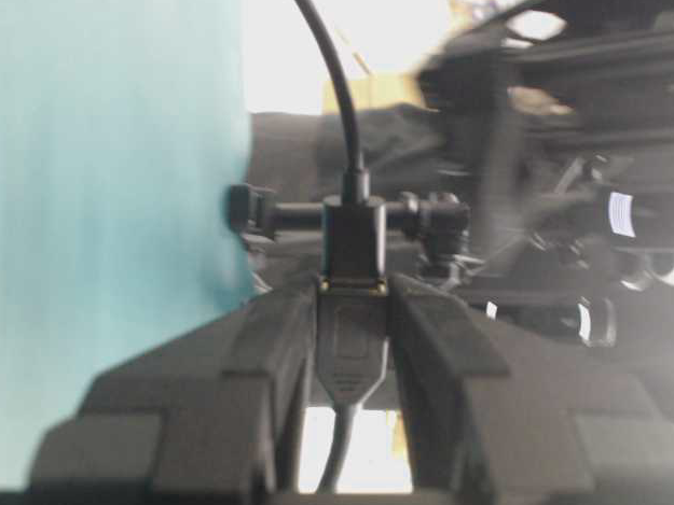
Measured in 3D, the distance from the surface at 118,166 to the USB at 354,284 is 263 millimetres.
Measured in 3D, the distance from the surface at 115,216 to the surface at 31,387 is 106 millimetres.
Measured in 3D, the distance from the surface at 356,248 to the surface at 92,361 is 250 millimetres.
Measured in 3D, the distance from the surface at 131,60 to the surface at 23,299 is 158 millimetres.
